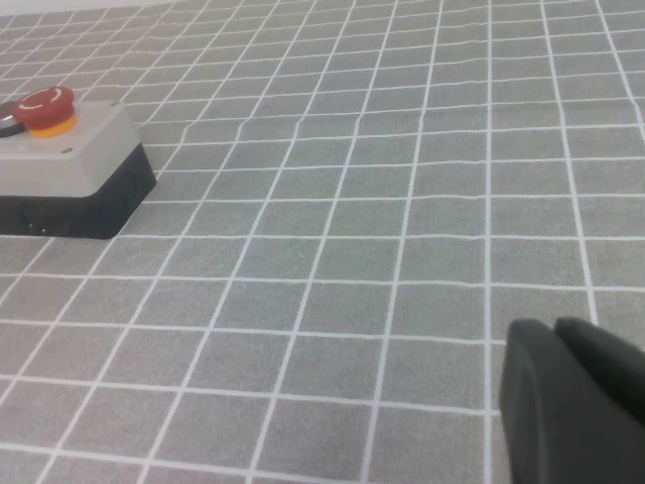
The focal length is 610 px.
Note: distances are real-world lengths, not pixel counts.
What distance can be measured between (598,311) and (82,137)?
306mm

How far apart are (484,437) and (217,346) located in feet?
0.45

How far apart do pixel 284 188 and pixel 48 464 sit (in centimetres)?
21.7

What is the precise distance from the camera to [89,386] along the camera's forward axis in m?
0.30

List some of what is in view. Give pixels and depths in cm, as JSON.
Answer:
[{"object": "box", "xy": [72, 166], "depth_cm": 37.0}]

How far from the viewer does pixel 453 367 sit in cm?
27.0

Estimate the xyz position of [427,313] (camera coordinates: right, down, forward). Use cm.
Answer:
(5.5, 3.1, 29.8)

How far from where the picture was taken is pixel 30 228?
41.5 cm

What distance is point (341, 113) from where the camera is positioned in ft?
1.56

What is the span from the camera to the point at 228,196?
415 millimetres

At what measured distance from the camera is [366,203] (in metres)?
0.38

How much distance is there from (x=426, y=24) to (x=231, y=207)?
0.957 ft

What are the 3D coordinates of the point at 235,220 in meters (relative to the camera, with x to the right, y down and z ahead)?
(-0.051, -0.018, 0.391)

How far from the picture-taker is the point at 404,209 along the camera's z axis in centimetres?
36.6

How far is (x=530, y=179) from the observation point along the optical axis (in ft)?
1.20

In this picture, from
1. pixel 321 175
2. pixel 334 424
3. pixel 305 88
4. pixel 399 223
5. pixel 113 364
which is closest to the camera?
pixel 334 424

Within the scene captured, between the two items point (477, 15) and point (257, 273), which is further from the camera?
point (477, 15)

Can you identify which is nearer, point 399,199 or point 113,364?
point 113,364
